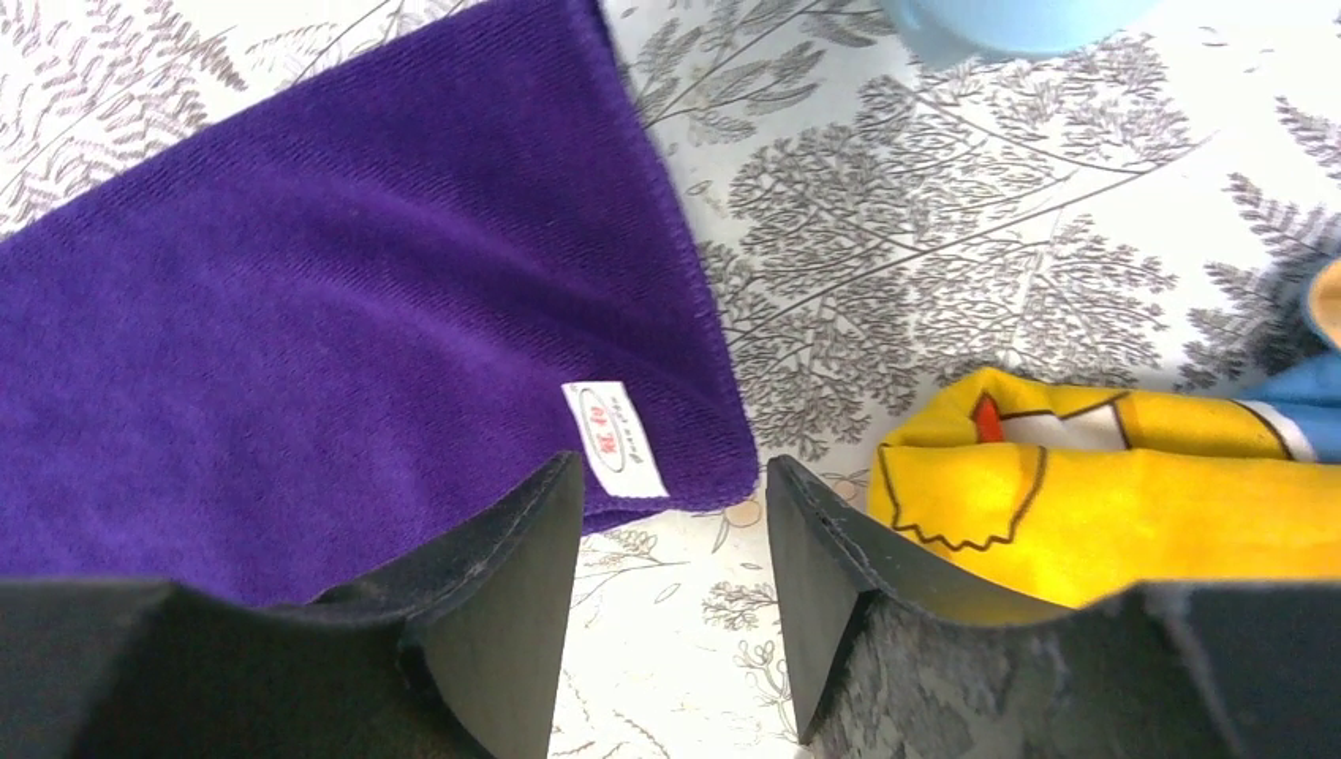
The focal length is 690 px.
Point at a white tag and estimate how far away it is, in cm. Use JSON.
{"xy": [622, 462], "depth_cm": 19.1}
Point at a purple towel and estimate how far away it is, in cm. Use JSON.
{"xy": [309, 312], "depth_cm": 19.8}
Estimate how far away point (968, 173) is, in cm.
17.0
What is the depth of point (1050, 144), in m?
0.165
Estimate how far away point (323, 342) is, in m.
0.200
